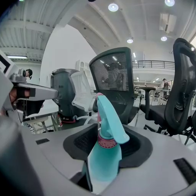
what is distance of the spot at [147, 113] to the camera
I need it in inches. 17.3 inches
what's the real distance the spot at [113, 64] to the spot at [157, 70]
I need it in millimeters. 4984 millimeters
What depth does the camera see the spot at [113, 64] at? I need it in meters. 0.402 meters
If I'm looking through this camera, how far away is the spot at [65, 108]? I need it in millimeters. 1069 millimeters
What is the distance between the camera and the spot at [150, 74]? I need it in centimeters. 306.8 centimeters
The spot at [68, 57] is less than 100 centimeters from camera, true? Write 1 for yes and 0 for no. 0
